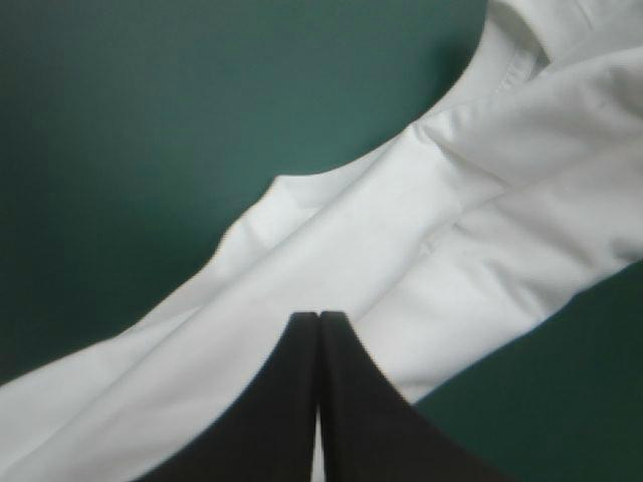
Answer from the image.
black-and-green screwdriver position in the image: not visible
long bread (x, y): not in view
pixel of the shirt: column 402, row 231
